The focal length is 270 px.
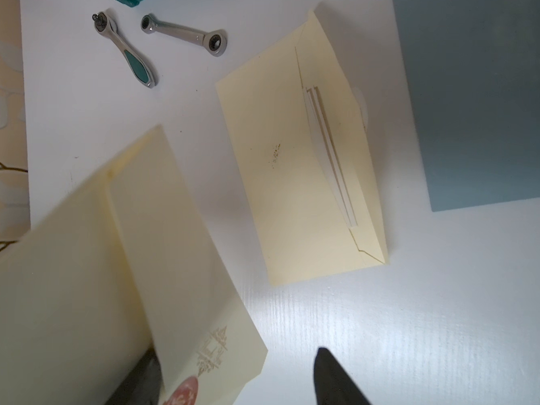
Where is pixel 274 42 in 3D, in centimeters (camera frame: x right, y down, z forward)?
(0.2, -15.1, 28.3)

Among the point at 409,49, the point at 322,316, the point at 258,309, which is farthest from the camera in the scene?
the point at 258,309

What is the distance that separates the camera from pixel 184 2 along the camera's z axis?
1.066ft

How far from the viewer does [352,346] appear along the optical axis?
0.842 feet

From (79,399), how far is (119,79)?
40.8 cm

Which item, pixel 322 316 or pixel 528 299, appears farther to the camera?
pixel 322 316

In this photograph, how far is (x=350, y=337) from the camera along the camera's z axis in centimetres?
25.7

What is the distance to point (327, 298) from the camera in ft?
0.87

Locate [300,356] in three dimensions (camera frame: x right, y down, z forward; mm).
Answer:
(29, 145, 275)

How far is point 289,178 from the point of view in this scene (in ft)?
0.91

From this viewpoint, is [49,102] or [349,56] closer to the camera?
[349,56]

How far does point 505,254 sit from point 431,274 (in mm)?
47

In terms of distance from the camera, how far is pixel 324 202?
0.869 ft

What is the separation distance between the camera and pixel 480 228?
224mm

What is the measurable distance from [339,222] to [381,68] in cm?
12.6

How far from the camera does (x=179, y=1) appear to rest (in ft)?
1.08

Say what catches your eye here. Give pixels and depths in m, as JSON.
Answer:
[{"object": "flat cream envelope", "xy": [292, 175], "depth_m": 0.276}]

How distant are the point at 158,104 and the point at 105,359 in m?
0.33
